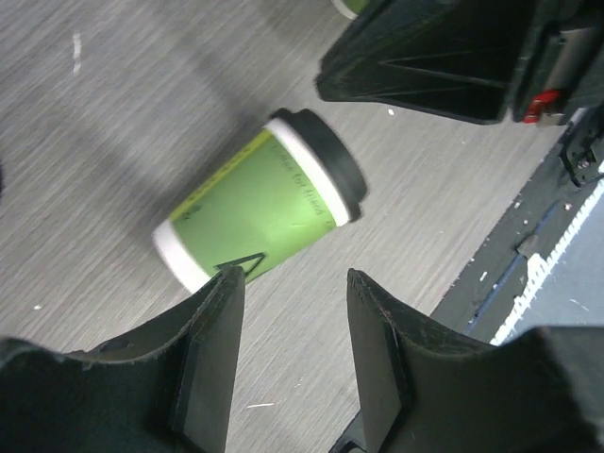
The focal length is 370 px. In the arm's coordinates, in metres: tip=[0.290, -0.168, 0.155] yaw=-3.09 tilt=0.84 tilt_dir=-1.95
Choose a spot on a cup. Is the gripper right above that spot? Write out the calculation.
Cup: pixel (294, 186)
Going straight down, the gripper lands at: (244, 245)
Offset right in the picture ≈ 0.025 m
Offset up in the picture ≈ 0.034 m
Picture right, in the arm's axes = (cos(yaw), sin(yaw)) = (cos(-3.09), sin(-3.09)) = (-0.999, -0.052)
Picture up, in the arm's axes = (-sin(yaw), cos(yaw)) = (0.052, -0.999)
Move = offset right · picture right + offset up · picture up = 0.025 · (-0.999, -0.052) + 0.034 · (0.052, -0.999) = (-0.023, -0.035) m
Target = tip + move = (0.290, -0.168) + (-0.023, -0.035) = (0.267, -0.203) m
Distance to move = √((-0.023)² + (-0.035)²) = 0.042 m
Lined up (within 0.02 m)? 0.042 ≥ 0.02, so no
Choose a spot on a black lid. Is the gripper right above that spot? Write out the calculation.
Black lid: pixel (311, 127)
Going straight down, the gripper lands at: (244, 245)
Offset right in the picture ≈ 0.035 m
Offset up in the picture ≈ 0.065 m
Picture right, in the arm's axes = (cos(yaw), sin(yaw)) = (cos(-3.09), sin(-3.09)) = (-0.999, -0.052)
Picture up, in the arm's axes = (-sin(yaw), cos(yaw)) = (0.052, -0.999)
Move = offset right · picture right + offset up · picture up = 0.035 · (-0.999, -0.052) + 0.065 · (0.052, -0.999) = (-0.032, -0.067) m
Target = tip + move = (0.290, -0.168) + (-0.032, -0.067) = (0.258, -0.235) m
Distance to move = √((-0.032)² + (-0.067)²) = 0.074 m
Lined up (within 0.02 m)? 0.074 ≥ 0.02, so no
